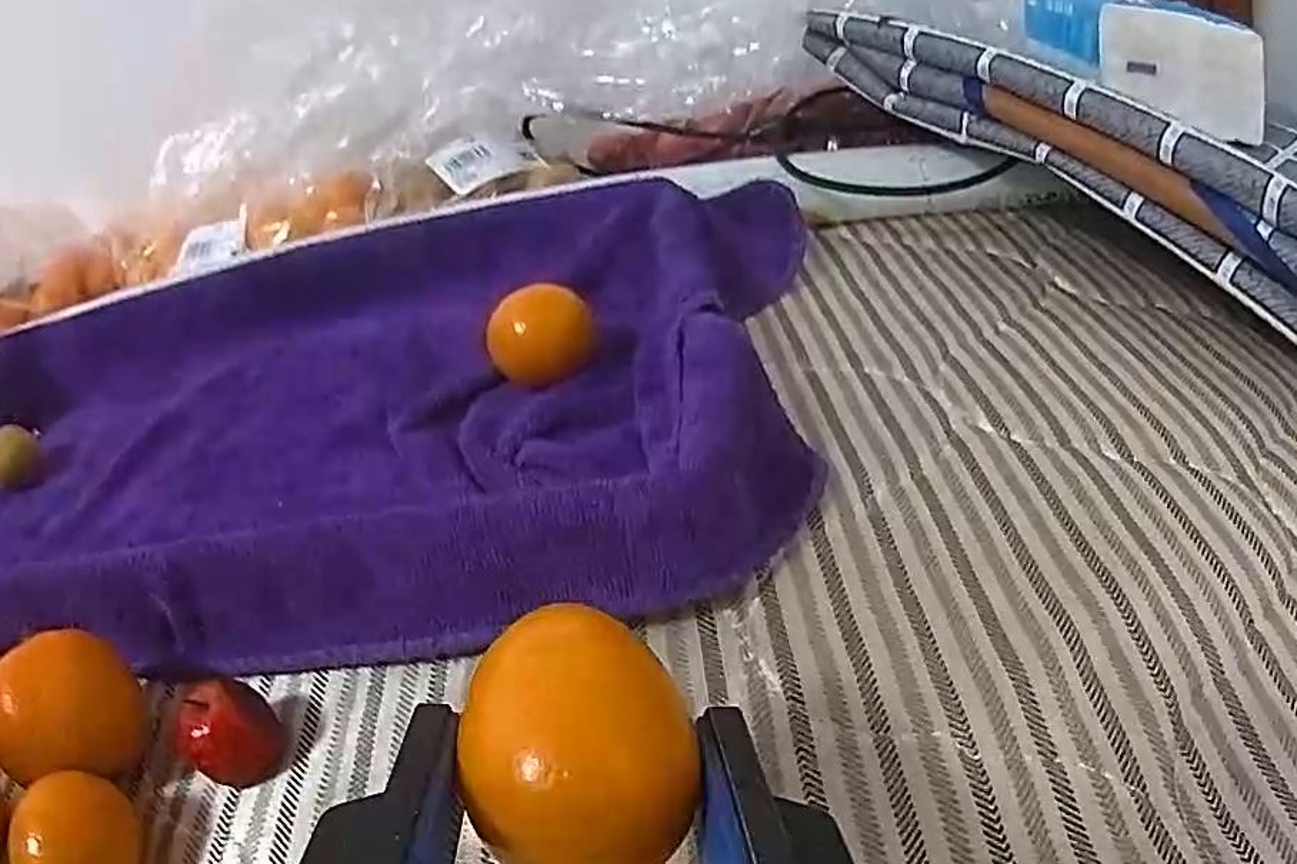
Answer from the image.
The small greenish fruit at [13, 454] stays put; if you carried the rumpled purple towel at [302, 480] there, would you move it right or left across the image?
left
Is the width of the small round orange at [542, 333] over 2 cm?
yes
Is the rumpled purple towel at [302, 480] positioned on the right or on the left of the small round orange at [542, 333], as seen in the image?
left
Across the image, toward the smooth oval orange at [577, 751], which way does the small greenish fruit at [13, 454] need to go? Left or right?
right
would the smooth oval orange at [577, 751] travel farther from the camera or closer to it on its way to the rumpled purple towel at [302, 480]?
farther
